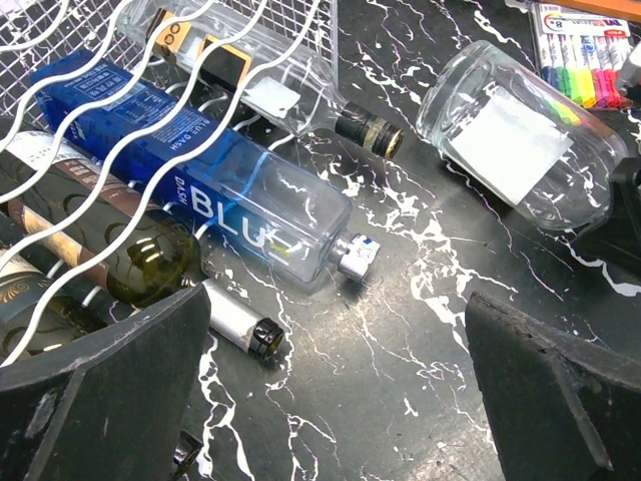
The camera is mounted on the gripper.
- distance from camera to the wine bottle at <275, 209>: 315mm.
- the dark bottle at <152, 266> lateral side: Left.
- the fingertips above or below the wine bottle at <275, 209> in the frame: Below.
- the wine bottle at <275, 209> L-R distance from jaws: Left by 45mm.
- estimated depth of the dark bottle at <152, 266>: 308mm.
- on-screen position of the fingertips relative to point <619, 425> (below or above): Above.
